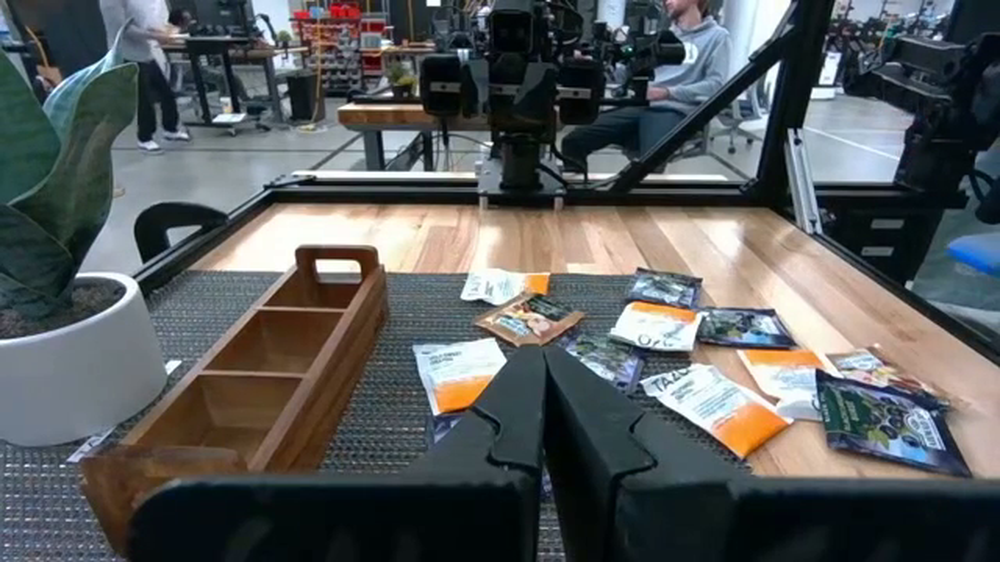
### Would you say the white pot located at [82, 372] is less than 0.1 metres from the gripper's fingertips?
Nope.

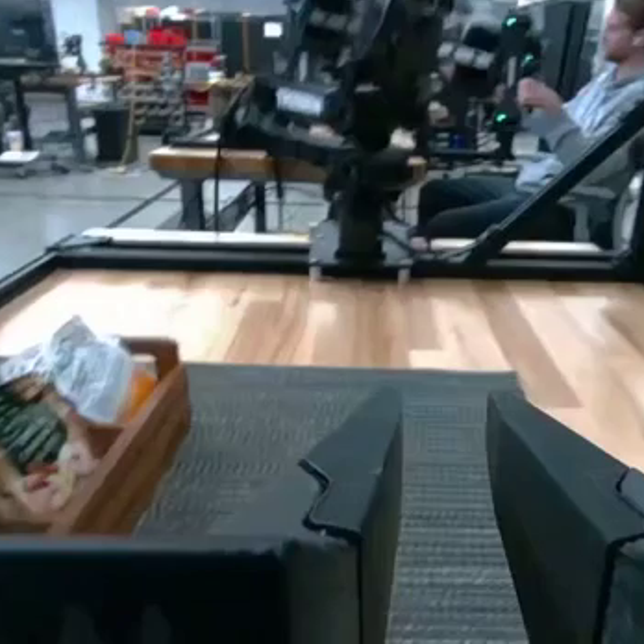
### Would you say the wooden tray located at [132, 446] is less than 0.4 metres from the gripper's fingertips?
Yep.

